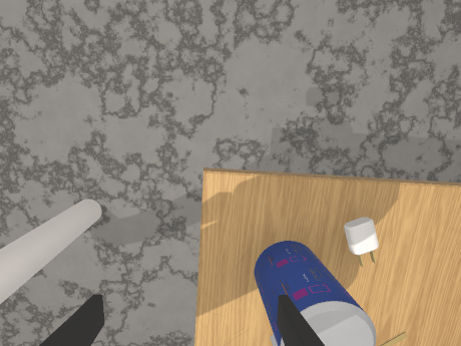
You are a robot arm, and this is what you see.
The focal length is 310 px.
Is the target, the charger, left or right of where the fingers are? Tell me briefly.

right

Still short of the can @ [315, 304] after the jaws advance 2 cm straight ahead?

yep

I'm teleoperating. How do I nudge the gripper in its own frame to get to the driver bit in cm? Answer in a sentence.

The fingertips need to go 21.0 cm right, 13.8 cm down and 16.6 cm forward.

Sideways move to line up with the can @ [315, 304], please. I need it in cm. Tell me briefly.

Just about 7.8 cm right.

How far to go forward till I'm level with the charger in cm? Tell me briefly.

14.3 cm from the fingertips.

